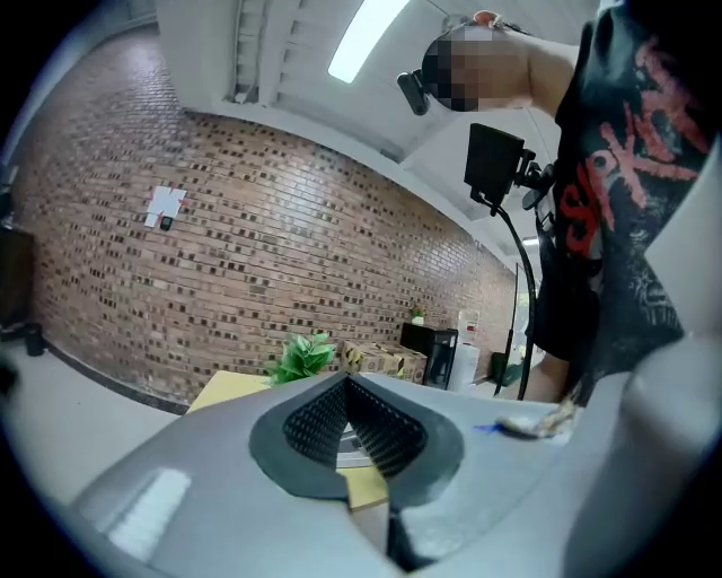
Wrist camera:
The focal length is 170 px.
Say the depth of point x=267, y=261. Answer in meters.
It's about 1.20 m away.
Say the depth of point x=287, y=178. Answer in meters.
It's about 1.23 m away.
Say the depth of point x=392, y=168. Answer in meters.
It's about 1.72 m away.
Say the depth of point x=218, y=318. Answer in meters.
It's about 1.03 m away.
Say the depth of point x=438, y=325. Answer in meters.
It's about 2.09 m away.
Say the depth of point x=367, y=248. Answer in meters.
It's about 1.60 m away.
